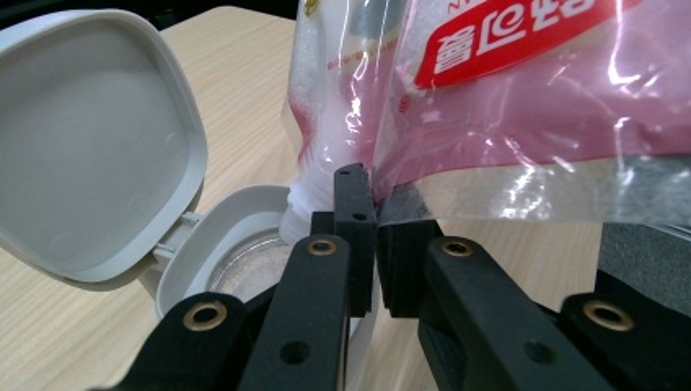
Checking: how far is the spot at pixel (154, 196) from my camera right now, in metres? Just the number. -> 0.135
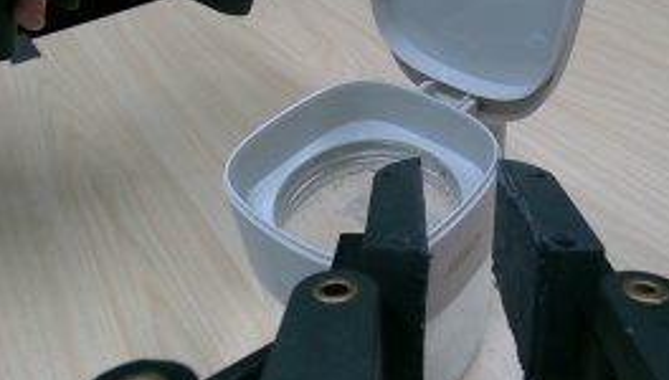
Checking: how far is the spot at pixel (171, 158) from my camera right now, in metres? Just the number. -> 0.345
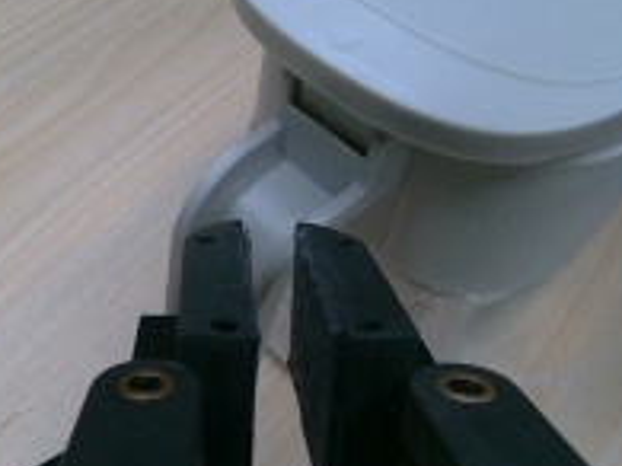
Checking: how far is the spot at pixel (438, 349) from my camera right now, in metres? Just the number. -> 0.206
